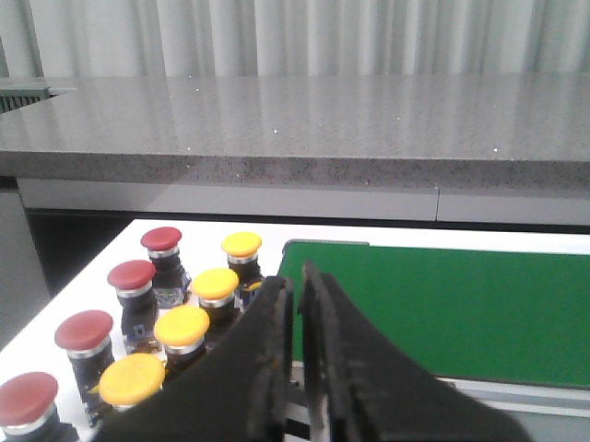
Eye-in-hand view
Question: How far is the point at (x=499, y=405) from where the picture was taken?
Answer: ~27.6 cm

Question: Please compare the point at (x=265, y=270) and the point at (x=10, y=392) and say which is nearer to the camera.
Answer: the point at (x=10, y=392)

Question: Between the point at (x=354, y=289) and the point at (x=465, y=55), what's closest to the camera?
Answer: the point at (x=354, y=289)

